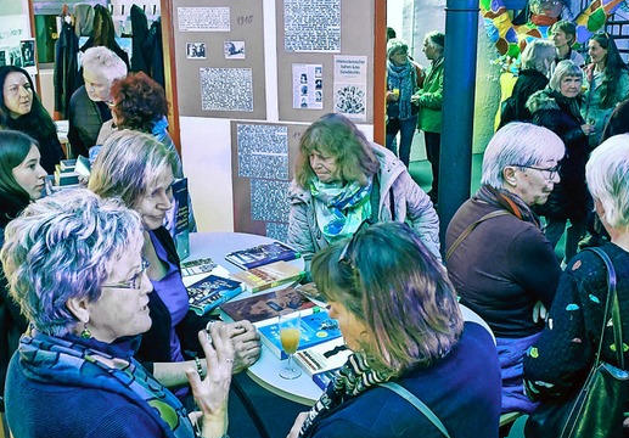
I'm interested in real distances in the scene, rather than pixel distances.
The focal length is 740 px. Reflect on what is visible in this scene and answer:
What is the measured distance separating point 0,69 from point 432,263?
11.2 ft

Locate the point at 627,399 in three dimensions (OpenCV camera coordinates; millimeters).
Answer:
(852, 492, 2006)

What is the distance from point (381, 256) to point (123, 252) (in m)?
0.56

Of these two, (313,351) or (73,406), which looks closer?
(73,406)

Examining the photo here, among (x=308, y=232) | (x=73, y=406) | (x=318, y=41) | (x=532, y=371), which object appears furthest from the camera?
(x=318, y=41)

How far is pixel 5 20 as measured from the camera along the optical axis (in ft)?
18.0

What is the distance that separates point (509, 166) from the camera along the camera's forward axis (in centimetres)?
262

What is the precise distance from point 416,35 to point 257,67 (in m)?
4.12

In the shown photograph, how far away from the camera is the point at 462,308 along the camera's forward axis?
2.55 m

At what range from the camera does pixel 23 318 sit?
7.68ft

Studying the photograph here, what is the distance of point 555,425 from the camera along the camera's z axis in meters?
2.13

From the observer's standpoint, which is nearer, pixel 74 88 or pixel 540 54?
pixel 540 54

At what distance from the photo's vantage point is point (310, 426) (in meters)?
1.59

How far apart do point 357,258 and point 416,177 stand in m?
6.24

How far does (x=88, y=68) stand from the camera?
4384 mm

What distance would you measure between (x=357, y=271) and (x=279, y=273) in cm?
163

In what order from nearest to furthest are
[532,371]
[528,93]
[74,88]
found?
[532,371] → [528,93] → [74,88]

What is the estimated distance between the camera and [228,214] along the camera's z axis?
4.52 meters

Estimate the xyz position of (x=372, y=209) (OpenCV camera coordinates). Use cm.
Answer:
(25, -4, 321)

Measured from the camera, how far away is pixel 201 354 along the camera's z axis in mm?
2694

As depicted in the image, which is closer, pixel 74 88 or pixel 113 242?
pixel 113 242

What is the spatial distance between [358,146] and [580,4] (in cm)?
726

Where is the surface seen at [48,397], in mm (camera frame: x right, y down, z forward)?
(-519, 347, 1430)
